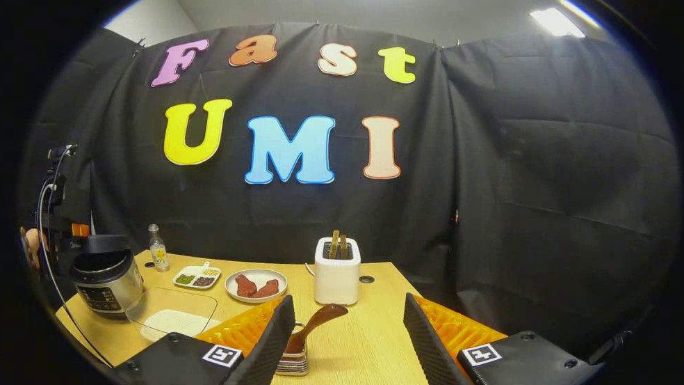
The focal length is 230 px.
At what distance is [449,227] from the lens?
0.966 metres

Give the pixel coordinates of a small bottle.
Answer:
(158, 250)

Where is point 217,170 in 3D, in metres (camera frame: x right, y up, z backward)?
(-0.530, 0.112, -0.833)

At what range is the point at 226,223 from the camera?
0.859 meters

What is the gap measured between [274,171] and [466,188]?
85.3cm

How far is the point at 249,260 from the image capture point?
88.9 centimetres

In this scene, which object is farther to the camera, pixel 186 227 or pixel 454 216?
pixel 454 216

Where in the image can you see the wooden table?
[354, 375]

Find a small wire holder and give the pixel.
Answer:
[293,365]

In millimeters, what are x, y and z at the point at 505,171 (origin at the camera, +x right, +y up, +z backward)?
(687, 114, -749)

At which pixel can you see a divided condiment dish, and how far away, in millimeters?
(197, 276), 612 millimeters

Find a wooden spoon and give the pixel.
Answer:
(313,319)

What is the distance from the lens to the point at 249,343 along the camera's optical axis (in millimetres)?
73

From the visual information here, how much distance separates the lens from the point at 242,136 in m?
0.843

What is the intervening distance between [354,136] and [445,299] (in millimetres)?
988

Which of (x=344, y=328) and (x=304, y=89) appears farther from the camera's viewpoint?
(x=304, y=89)

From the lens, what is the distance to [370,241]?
3.155 feet

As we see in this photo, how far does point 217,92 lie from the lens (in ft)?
2.557

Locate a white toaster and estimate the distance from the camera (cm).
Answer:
(336, 274), 54.8 cm

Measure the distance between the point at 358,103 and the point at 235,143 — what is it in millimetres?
567

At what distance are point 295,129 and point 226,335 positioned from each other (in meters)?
0.901

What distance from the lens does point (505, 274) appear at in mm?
673

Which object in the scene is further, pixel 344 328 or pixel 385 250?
pixel 385 250
